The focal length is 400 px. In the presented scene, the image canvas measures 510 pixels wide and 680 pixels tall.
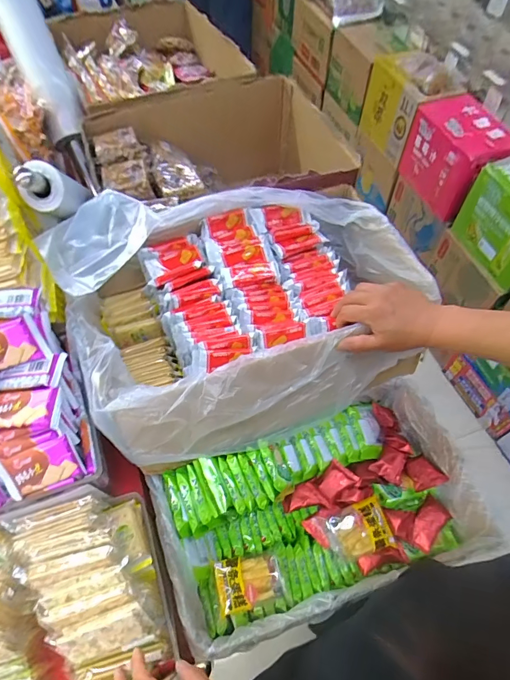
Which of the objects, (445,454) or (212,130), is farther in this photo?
(212,130)

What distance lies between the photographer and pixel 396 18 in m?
1.985

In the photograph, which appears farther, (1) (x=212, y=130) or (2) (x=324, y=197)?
(1) (x=212, y=130)

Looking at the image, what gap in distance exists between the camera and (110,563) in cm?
42.4

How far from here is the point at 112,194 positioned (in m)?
0.619

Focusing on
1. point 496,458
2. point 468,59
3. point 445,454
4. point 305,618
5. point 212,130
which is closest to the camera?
point 305,618

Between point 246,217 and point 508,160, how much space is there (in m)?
1.004

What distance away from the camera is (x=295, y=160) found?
101.8 cm

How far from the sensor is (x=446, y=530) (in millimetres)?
571

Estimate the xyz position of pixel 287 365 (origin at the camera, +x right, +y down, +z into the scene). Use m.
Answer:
(0.040, 0.043, 0.513)

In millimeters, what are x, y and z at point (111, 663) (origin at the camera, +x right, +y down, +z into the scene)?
(-171, 386, 391)

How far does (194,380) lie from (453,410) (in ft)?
4.617

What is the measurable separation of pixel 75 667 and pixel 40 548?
0.146 m

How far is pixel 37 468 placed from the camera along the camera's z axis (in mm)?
431

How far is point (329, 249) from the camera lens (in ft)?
2.245

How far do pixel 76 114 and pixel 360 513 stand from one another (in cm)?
96.7

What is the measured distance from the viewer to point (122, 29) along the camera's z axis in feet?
3.840

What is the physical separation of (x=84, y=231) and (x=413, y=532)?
67.6cm

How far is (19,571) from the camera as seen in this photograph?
0.406 m

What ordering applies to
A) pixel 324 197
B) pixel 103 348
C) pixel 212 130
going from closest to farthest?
1. pixel 103 348
2. pixel 324 197
3. pixel 212 130

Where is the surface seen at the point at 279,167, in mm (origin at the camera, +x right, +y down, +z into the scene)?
(54, -373, 1039)

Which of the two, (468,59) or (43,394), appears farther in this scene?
(468,59)

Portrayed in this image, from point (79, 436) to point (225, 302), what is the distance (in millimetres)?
280
